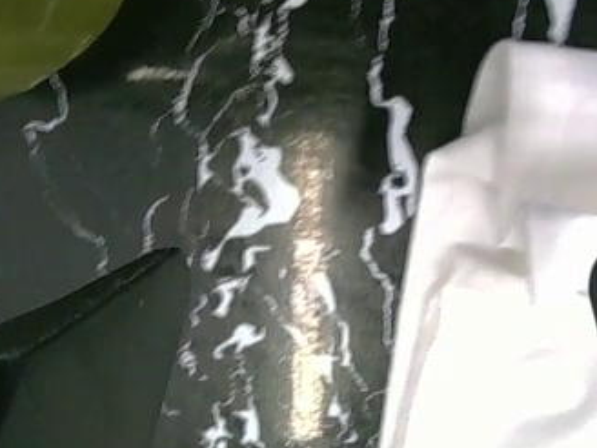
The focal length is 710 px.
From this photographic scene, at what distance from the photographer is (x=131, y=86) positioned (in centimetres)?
28.4

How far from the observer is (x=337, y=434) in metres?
0.297

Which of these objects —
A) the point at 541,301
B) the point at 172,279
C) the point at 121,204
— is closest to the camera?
the point at 172,279

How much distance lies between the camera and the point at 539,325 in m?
0.261

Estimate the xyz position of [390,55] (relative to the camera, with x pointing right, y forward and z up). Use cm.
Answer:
(3.4, 26.0, 6.3)

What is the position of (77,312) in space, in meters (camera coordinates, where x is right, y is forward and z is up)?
(-0.032, 0.112, -0.013)

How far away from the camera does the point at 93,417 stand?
0.366 feet

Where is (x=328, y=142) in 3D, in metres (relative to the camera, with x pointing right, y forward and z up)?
(0.012, 0.272, 0.031)

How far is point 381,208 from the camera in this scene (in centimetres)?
27.3

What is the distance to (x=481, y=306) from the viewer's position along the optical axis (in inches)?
10.40

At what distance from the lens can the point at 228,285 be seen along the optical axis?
0.962 ft

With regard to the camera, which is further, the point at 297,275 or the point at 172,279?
the point at 297,275

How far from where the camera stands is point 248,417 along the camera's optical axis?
0.997 ft

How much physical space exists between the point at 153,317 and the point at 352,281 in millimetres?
153

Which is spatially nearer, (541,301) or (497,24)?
(541,301)

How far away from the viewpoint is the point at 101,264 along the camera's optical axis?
0.303 m

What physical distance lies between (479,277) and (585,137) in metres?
0.065

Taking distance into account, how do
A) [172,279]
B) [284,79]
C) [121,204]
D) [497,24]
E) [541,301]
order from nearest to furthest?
[172,279], [541,301], [497,24], [284,79], [121,204]

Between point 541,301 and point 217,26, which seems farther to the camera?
point 217,26

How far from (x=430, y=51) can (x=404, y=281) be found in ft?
0.289

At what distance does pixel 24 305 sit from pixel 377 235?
151mm

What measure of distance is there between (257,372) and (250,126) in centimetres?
10.0
